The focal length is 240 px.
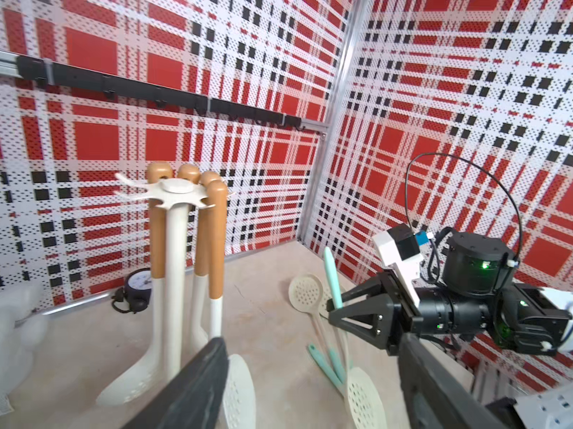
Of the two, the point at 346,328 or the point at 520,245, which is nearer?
the point at 346,328

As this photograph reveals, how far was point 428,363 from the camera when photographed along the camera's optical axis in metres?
0.073

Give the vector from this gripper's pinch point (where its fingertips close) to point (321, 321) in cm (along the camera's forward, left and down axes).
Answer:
(55.2, -8.8, 22.0)

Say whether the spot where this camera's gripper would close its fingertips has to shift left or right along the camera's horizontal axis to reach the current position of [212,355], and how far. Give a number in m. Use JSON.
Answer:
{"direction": "left", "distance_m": 0.035}

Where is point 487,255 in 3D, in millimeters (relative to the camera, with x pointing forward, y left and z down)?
(258, -234, 45)

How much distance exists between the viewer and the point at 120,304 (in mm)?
605

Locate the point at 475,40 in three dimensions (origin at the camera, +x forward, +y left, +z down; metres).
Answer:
(0.569, -0.488, -0.421)

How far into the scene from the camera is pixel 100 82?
44.6 centimetres

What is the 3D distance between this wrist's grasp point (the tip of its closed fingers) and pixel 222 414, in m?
0.285

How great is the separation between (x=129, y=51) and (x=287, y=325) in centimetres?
65.1

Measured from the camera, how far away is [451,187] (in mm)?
651

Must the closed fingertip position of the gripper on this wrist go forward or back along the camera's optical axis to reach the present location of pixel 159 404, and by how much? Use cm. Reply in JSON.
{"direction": "back", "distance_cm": 2.9}

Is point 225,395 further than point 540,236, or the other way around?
point 540,236

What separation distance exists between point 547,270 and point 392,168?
46.0cm

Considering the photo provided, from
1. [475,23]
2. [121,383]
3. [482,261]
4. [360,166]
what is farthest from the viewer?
[360,166]

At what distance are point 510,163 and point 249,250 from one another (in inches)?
32.95

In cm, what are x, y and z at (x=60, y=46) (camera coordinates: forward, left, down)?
(42.7, 36.1, -25.4)

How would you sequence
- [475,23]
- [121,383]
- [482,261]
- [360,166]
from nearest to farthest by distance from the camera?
[482,261], [121,383], [475,23], [360,166]

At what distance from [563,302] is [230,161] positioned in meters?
0.740

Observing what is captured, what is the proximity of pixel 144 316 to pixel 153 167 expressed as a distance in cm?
46.7

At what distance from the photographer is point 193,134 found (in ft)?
2.071

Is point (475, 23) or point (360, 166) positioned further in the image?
point (360, 166)

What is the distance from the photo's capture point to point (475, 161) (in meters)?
0.602

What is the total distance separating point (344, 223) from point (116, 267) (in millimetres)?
722

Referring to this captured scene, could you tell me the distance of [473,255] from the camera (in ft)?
0.863

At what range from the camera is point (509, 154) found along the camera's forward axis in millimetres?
549

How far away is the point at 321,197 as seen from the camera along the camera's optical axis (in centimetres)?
100.4
